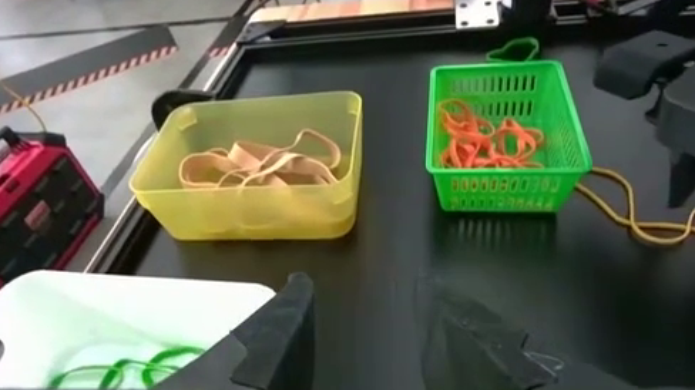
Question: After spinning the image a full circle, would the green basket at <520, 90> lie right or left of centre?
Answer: Right

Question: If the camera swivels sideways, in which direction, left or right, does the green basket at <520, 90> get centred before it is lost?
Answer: Right

